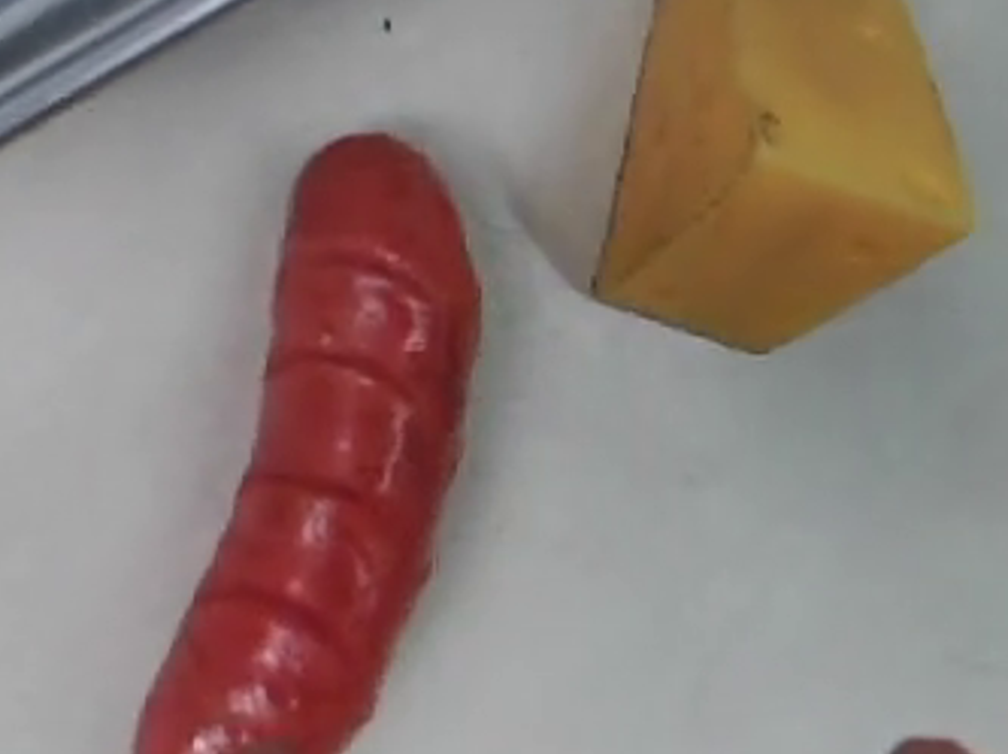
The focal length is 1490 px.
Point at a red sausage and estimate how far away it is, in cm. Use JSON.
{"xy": [331, 467], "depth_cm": 18.5}
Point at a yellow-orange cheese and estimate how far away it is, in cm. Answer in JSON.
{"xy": [779, 107], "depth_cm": 19.0}
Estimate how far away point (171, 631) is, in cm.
20.7
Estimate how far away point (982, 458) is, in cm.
25.7
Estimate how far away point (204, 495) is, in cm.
20.7
